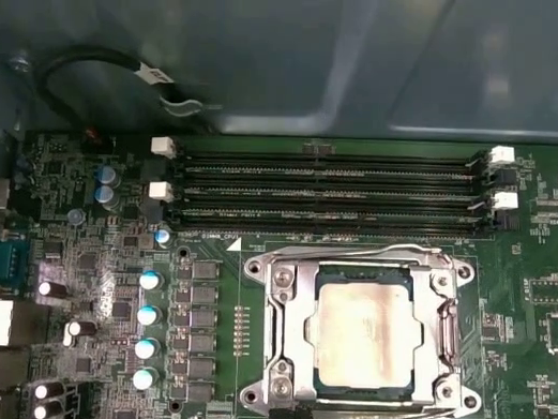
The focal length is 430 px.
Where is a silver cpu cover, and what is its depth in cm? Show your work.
Pixel: (361, 332)
Edge pixels: (264, 336), (457, 332)
Size in pixels = sqrt((457 - 264)**2 + (336 - 332)**2) = 193 px
True size ~ 8.2 cm
Distance = focal length * true size / size in pixels = 430 * 8.2 / 193 = 18.3 cm
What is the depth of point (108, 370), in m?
0.182
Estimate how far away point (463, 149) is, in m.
0.197
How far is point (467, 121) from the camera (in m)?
0.186
